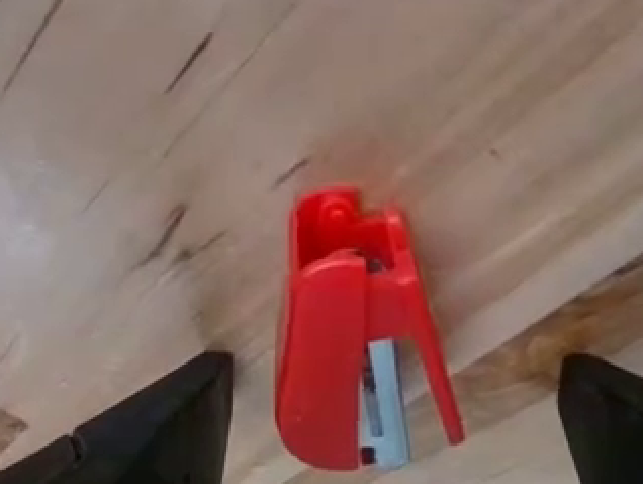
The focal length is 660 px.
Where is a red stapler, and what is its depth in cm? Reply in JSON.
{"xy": [354, 298], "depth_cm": 7.9}
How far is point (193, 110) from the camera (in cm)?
7.4
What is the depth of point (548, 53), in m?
0.070
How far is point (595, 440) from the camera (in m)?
0.090
